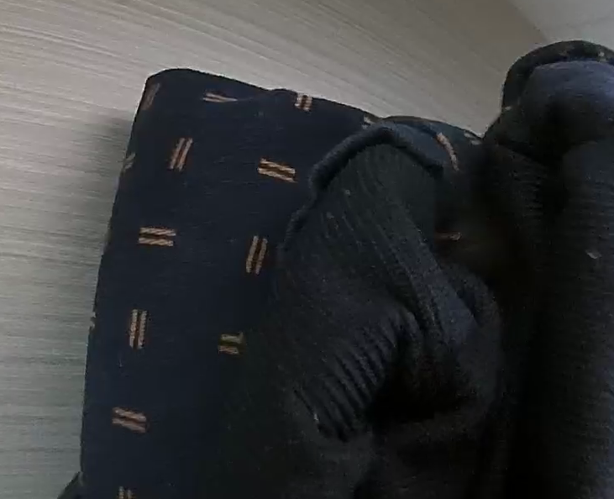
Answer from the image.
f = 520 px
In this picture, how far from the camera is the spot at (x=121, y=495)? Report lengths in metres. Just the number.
0.085
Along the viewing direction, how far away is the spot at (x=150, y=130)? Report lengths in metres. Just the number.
0.106
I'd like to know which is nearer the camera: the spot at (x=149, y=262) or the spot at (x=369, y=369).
spot at (x=369, y=369)
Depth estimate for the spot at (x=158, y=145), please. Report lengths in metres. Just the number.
0.105
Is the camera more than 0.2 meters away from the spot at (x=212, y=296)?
No
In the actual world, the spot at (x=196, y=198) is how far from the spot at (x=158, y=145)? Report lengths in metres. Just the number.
0.015
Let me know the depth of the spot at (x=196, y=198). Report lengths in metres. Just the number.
0.102
